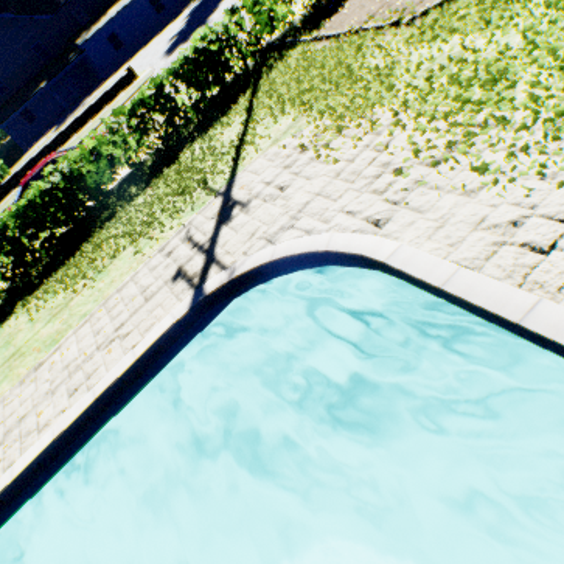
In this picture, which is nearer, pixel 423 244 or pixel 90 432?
pixel 423 244

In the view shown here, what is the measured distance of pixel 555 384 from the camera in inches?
211

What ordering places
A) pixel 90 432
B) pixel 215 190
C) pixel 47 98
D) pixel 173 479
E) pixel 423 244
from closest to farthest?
pixel 423 244, pixel 90 432, pixel 173 479, pixel 215 190, pixel 47 98

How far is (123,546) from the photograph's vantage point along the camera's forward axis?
28.5 feet

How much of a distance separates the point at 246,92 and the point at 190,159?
9.17 ft

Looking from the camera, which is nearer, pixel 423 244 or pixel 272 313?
pixel 423 244

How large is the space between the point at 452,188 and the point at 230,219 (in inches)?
156

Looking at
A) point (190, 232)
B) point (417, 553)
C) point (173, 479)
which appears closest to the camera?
point (417, 553)

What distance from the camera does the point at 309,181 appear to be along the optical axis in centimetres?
828

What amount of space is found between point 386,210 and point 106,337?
518 centimetres

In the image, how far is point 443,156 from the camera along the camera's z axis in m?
6.66

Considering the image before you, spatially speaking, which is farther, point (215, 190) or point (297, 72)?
point (297, 72)

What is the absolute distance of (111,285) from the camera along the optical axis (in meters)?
9.99

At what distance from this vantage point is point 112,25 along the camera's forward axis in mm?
38760

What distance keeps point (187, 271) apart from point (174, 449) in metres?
2.97

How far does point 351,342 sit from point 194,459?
3.32 metres

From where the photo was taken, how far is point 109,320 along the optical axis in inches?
352

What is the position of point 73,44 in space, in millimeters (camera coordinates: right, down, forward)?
(-18539, -21262, 39874)

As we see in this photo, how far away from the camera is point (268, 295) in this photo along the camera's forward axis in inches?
312

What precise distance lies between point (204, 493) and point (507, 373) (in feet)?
18.3

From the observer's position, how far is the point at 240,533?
8426 millimetres

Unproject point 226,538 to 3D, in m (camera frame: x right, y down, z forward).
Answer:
(-0.97, 4.04, 8.51)

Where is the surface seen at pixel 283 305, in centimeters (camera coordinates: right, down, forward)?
(-3, 33, 806)
